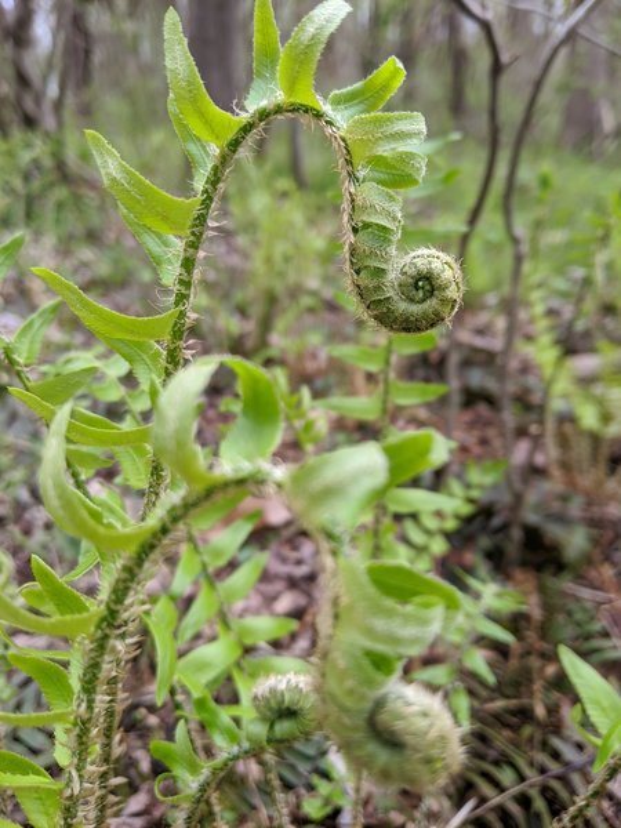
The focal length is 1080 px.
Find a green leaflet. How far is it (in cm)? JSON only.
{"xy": [75, 503], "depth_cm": 20.6}
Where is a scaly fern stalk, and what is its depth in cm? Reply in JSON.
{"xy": [191, 268], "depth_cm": 25.6}
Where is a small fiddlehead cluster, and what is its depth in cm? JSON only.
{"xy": [377, 689], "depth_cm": 21.1}
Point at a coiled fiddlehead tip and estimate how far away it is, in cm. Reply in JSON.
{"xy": [398, 276], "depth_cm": 25.0}
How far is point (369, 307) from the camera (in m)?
0.26
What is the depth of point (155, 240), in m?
0.27
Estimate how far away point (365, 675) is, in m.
0.21
